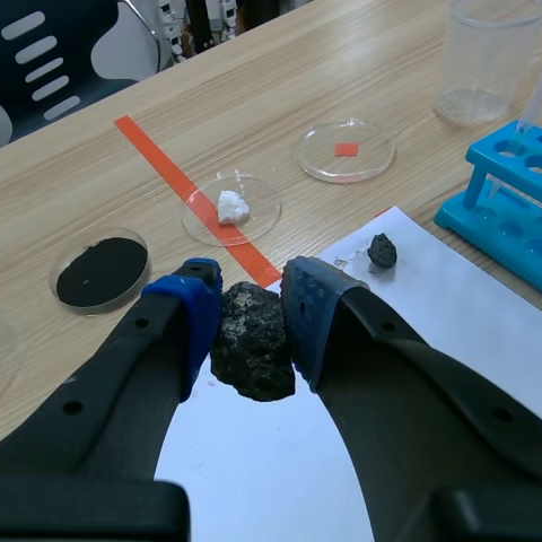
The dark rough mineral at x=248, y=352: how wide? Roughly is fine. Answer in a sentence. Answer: Measured across, the dark rough mineral at x=248, y=352 comes to 2 centimetres.
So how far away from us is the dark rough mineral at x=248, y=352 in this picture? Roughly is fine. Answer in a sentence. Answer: The camera is separated from the dark rough mineral at x=248, y=352 by 14 centimetres.
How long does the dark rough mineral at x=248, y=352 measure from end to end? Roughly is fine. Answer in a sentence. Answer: The span of the dark rough mineral at x=248, y=352 along its longest direction is 4 centimetres.
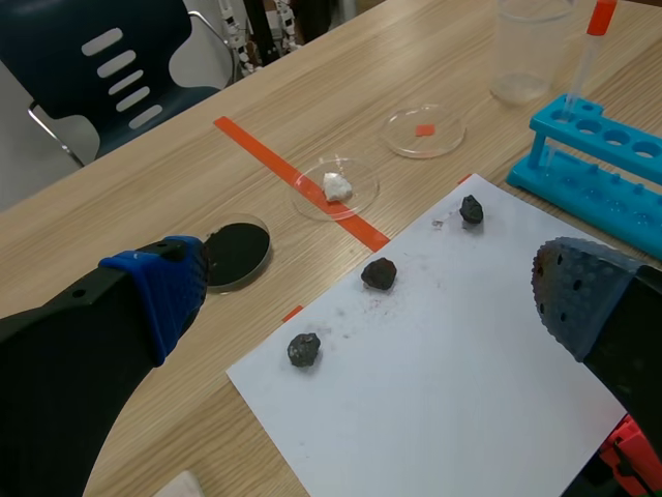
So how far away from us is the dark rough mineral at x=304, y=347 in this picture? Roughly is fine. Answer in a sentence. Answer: The camera is separated from the dark rough mineral at x=304, y=347 by 30 centimetres.
